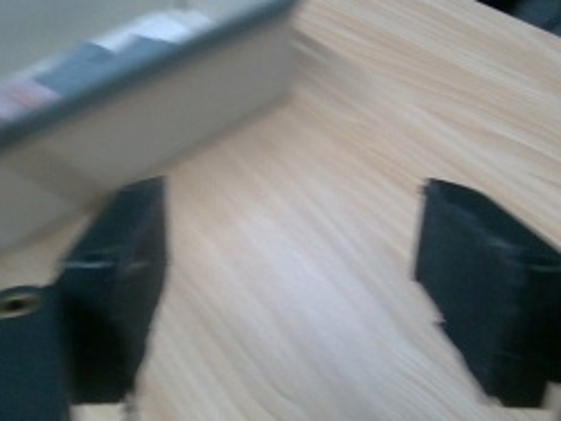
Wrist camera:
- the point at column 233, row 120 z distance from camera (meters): 0.334
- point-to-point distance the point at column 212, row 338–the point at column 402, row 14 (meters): 0.327
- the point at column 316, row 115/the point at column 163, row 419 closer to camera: point at column 163, row 419
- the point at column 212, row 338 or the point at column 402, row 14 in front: point at column 212, row 338
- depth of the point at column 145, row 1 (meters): 0.423
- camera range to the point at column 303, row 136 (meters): 0.338
